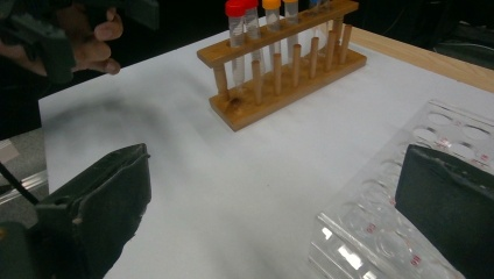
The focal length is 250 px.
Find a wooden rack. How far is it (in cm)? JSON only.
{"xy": [275, 88], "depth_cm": 32.8}
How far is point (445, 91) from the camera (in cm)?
32.9
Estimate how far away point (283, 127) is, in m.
0.314
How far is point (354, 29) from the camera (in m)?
0.532
